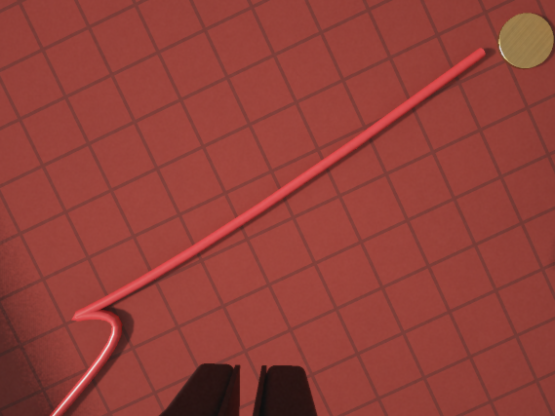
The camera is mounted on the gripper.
Q1. I need the actual distance from the point at 408,197 to the point at 311,349, not the on-screen one.
A. 0.13 m B. 0.08 m C. 0.21 m D. 0.34 m
A1. B

Q2. Report the depth value at the coin seen at 525,41.
A. 0.05 m B. 0.10 m C. 0.18 m D. 0.34 m
A2. C

Q3. Estimate depth: the point at 242,256.
A. 0.40 m B. 0.19 m C. 0.04 m D. 0.09 m
A3. B

